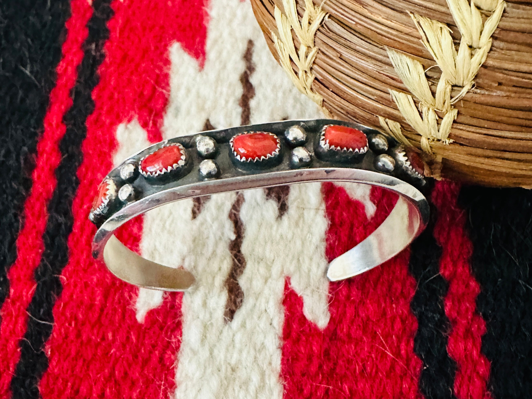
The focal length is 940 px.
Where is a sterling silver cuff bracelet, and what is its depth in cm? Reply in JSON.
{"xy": [251, 172], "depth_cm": 18.1}
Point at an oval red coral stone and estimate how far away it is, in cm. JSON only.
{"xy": [255, 145], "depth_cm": 18.0}
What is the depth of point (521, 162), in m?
0.18
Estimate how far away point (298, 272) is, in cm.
23.1
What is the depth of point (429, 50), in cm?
17.3
